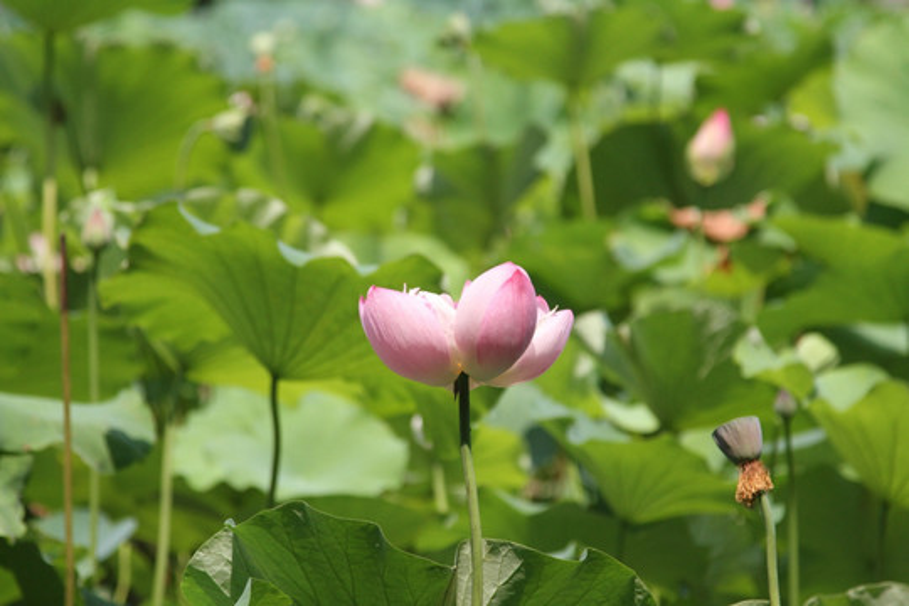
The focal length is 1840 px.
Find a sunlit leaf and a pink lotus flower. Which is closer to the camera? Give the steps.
Sunlit leaf: at (303, 446), depth: about 255.2 cm
Pink lotus flower: at (467, 330), depth: about 154.2 cm
Depths: 154.2 < 255.2
Closer to the camera: pink lotus flower
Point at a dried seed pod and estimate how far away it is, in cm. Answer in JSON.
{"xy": [744, 457], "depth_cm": 156.9}
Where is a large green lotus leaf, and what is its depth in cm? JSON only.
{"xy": [251, 293], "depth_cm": 197.5}
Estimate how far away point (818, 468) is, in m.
2.201
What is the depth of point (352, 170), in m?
3.160
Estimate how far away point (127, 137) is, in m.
2.973
